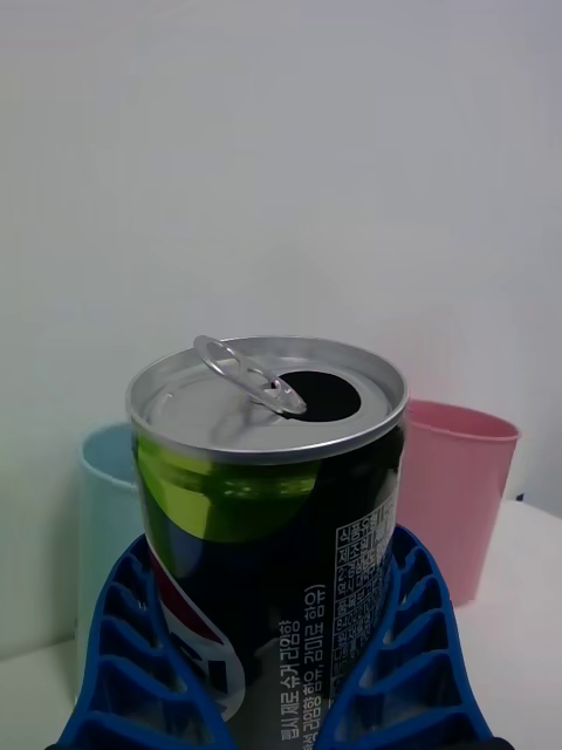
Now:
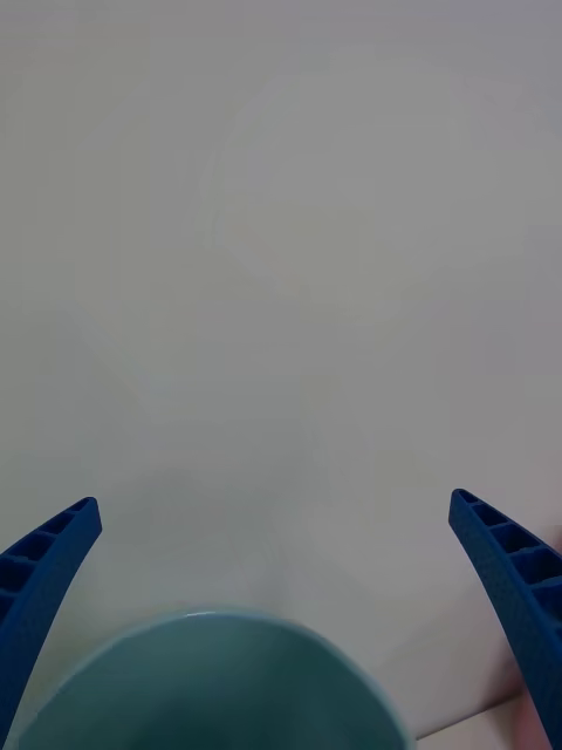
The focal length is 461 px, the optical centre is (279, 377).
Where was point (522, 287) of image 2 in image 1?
[330, 255]
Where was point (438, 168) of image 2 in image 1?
[278, 190]
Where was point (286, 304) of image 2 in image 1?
[208, 251]
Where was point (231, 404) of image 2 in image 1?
[181, 302]
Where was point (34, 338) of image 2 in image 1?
[89, 255]
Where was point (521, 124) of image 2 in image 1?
[317, 173]
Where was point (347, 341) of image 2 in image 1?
[239, 274]
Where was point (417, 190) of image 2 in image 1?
[269, 200]
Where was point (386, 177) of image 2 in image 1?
[253, 193]
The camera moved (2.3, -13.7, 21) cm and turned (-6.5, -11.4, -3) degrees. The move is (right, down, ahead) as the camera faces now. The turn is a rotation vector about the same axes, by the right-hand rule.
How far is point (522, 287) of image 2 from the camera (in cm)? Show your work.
Match in image 1: (330, 255)
Lens distortion: small
With the camera's turn undone = (330, 255) rotated by (6.5, 11.4, 3) degrees = (439, 195)
Shift in y = 195 - 287 = -92 px
Pixels from centre = 195 - 377 = -182 px
Depth = (focal length * move down - pixels from centre * move ahead) / shift = (461 * (-13.7) - (-182) * 21) / (-92) = (-6315.7 - (-3822)) / (-92) = -2493.7 / (-92) = 27.1 cm
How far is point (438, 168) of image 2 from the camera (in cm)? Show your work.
Match in image 1: (278, 190)
Lens distortion: small
With the camera's turn undone = (278, 190) rotated by (6.5, 11.4, 3) degrees = (386, 123)
Shift in x = 386 - 438 = -52 px
Pixels from centre = 386 - 279 = 107 px
Depth = (focal length * move right - pixels from centre * move ahead) / shift = (461 * 2.3 - 107 * 21) / (-52) = (1060.3 - 2247) / (-52) = -1186.7 / (-52) = 22.8 cm
